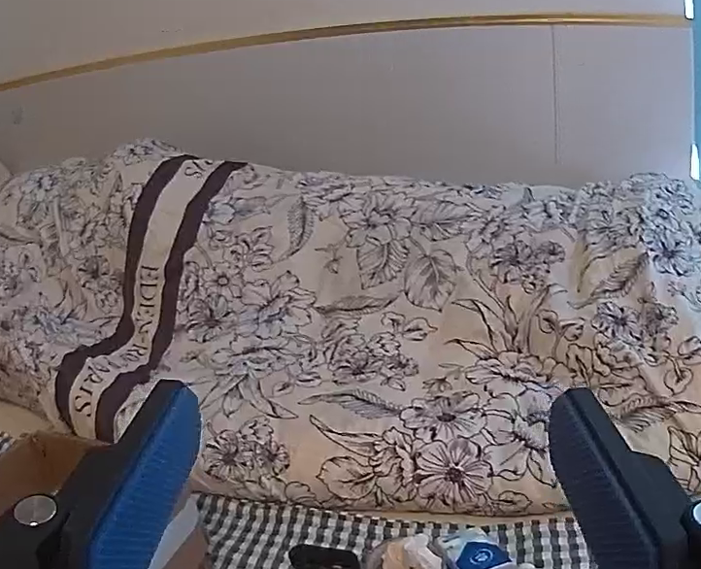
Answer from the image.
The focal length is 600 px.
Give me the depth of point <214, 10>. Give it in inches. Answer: around 55.3 inches
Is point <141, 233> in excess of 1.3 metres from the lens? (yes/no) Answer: no
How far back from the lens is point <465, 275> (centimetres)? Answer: around 86.8 centimetres
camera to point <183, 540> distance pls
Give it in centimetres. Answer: around 53.9 centimetres
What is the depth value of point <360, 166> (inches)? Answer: around 55.7 inches
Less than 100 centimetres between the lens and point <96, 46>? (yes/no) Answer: no
